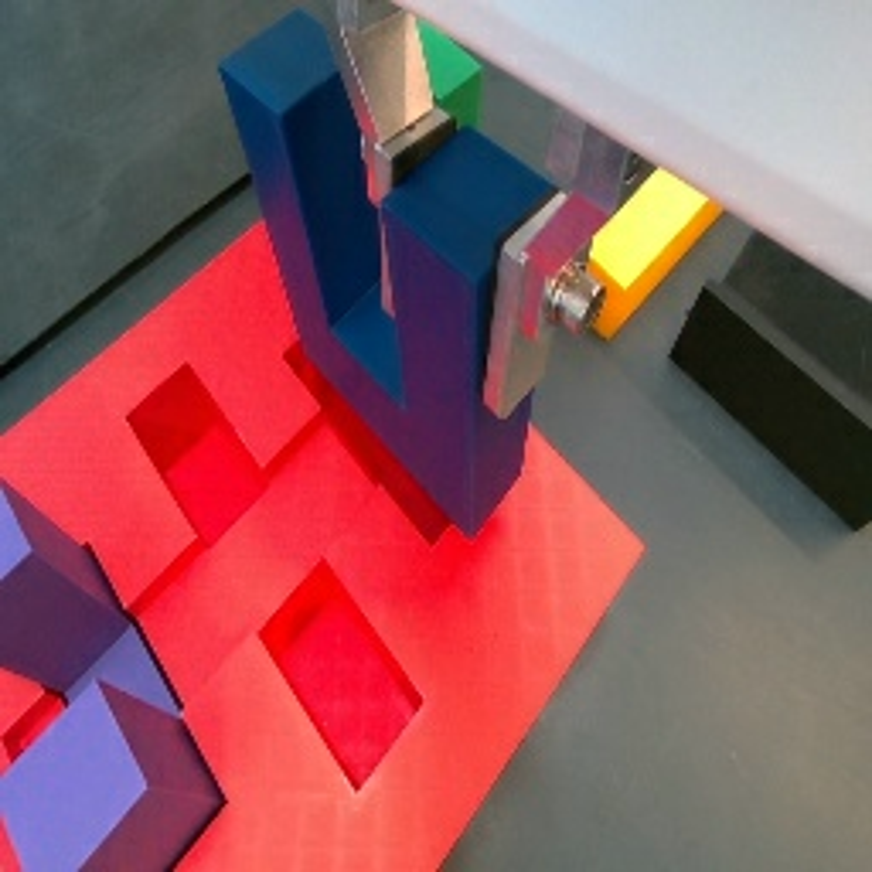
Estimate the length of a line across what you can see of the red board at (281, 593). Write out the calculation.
Physical size ≈ 23.6 cm
Edge pixels: (39, 413), (507, 760)
Apparent size = √((507 - 39)² + (760 - 413)²) = 583 px
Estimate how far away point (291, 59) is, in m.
0.15
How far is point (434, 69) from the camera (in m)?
0.27
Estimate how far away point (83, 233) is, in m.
0.33
